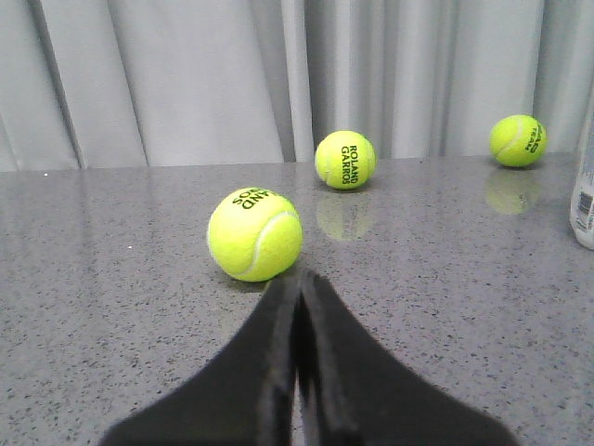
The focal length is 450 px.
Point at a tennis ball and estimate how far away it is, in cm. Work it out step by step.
Location: (254, 234)
Edges: (207, 234), (302, 234)
Apparent size = 302 − 207 = 95 px
Real size ≈ 6.6 cm
Depth = focal length × real size / apparent size = 450 × 6.6 / 95 = 31.3 cm
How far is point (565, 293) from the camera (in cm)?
30.5
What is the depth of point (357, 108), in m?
0.649
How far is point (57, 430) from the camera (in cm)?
21.4
